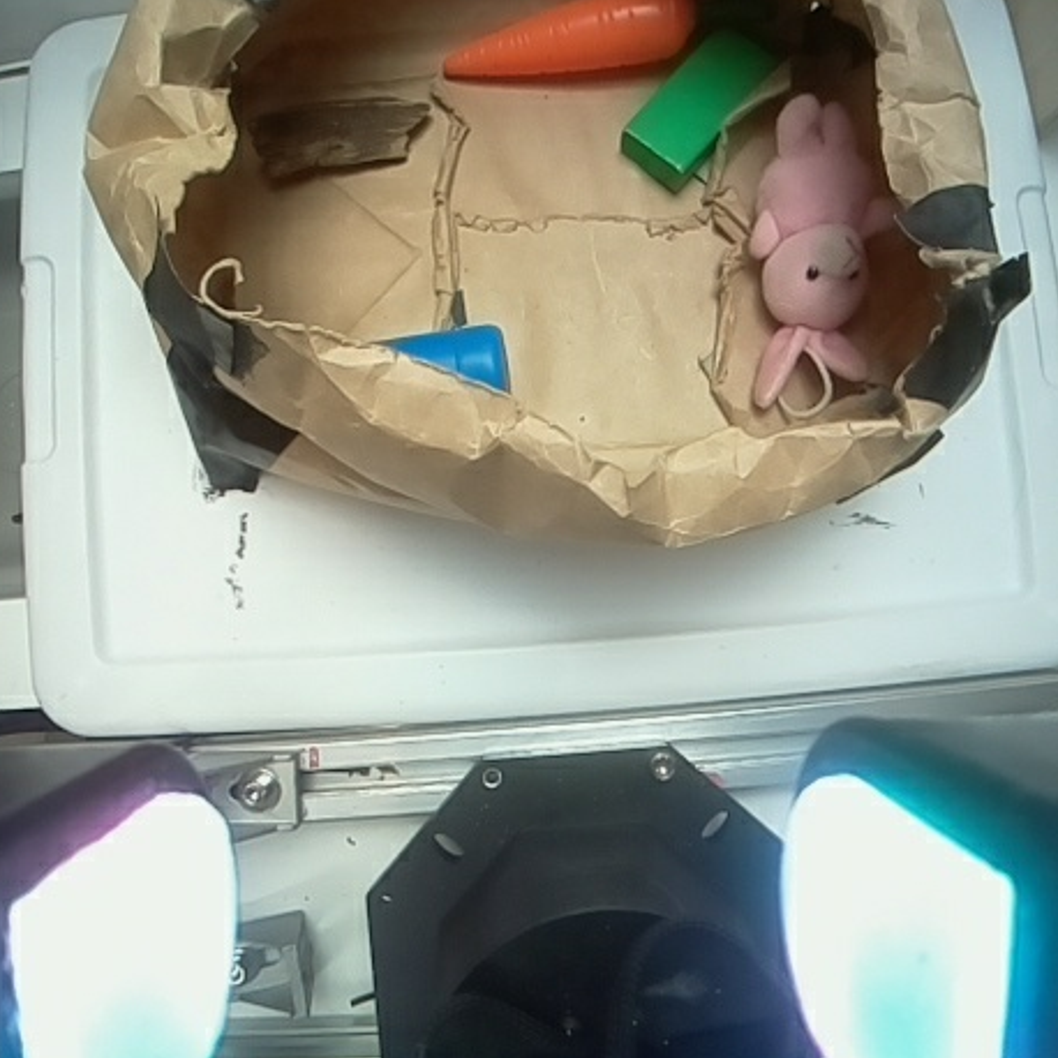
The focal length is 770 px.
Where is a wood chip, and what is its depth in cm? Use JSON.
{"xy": [336, 137], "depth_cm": 28.5}
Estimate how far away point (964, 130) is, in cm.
18.7
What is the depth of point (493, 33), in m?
0.288
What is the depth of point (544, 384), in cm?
28.4
